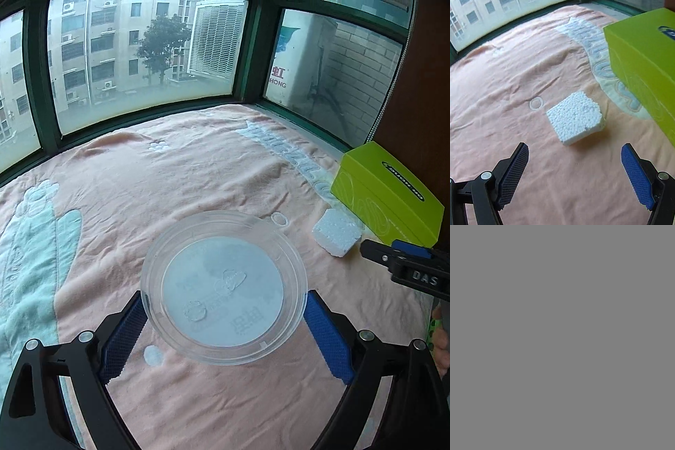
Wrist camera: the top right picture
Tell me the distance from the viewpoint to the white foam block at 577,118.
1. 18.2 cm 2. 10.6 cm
1
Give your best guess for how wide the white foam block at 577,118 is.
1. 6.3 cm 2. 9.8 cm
1
